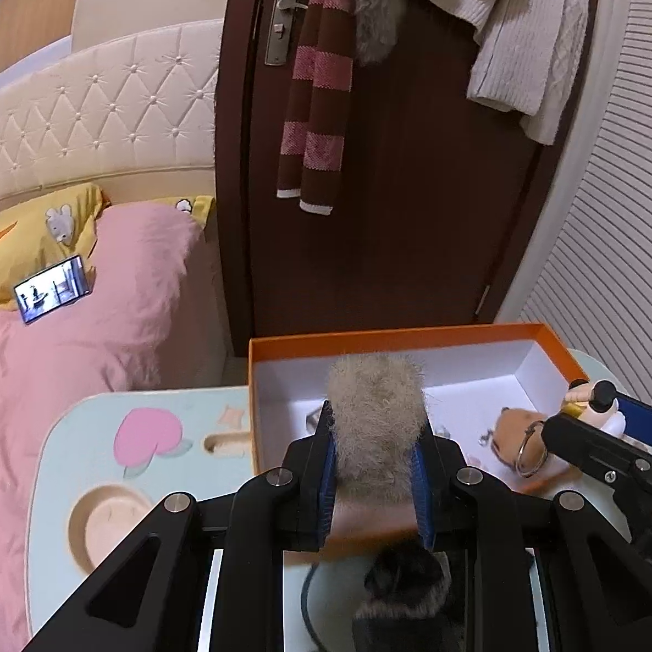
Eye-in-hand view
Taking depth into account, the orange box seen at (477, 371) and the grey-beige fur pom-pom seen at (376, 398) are 20.9 centimeters apart.
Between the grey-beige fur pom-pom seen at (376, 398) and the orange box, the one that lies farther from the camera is the orange box.
